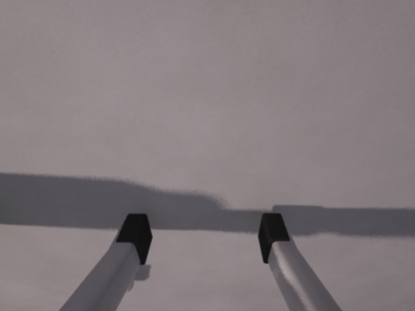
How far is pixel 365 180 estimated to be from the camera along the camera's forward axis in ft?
0.337

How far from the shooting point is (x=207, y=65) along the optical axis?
0.071 meters

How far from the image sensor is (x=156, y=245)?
5.55 inches

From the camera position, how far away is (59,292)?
0.187 m

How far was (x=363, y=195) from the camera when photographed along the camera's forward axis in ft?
0.359

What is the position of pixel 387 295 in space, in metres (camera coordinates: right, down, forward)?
(0.182, 0.140, 0.196)

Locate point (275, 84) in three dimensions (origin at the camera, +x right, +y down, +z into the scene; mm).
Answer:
(26, -27, 74)

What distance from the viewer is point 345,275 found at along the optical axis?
169 mm

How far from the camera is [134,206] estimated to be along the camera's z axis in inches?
4.60

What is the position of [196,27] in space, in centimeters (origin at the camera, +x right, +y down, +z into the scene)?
(-0.3, -4.2, 6.4)

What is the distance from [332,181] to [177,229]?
3.75 inches

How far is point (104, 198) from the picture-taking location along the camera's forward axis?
113mm

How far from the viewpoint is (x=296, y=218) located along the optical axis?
0.123 meters
